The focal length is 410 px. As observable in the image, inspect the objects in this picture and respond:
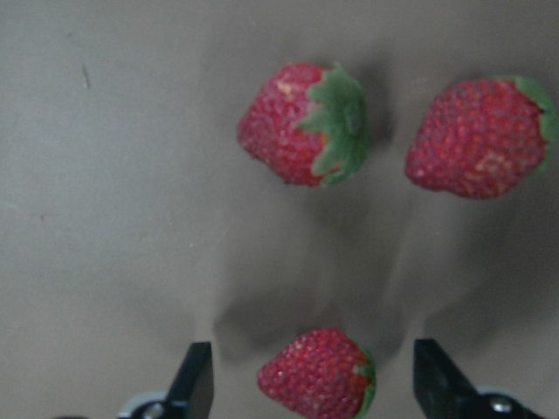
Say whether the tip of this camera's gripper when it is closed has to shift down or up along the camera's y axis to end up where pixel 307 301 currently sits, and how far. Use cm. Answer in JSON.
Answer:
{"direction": "up", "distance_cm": 2.5}

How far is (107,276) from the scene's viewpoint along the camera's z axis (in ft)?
0.463

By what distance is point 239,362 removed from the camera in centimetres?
15.4

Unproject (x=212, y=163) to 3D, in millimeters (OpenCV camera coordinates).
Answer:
(-21, -15, 127)

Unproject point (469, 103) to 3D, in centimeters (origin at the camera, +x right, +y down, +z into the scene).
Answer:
(4.6, -2.6, 9.9)

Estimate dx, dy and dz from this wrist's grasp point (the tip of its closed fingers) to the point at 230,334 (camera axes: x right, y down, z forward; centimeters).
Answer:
(-3.1, -1.2, -1.1)

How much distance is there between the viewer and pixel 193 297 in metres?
0.144

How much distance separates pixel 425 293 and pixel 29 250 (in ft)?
0.452

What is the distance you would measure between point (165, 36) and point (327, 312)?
0.104 meters

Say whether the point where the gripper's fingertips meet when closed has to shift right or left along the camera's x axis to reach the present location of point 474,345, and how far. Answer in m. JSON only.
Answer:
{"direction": "right", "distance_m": 0.060}

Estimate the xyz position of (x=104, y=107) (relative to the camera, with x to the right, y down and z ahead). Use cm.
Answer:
(-5.3, -3.1, 12.1)

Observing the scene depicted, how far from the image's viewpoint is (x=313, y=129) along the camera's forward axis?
9.5 cm

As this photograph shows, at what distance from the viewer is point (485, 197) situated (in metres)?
0.107

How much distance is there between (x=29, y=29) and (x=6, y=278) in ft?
0.275

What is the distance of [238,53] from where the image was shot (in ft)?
0.379

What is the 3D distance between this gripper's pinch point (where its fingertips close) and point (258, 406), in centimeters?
2.9

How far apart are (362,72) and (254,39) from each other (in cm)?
3.2

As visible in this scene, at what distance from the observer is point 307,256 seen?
0.452ft

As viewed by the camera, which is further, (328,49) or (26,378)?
(26,378)

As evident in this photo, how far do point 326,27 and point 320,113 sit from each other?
3.5 centimetres

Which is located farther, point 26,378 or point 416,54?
point 26,378

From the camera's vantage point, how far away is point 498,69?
11.7 cm

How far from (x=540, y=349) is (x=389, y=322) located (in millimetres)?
58

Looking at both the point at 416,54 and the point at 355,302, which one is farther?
the point at 355,302

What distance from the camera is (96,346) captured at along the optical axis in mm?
151
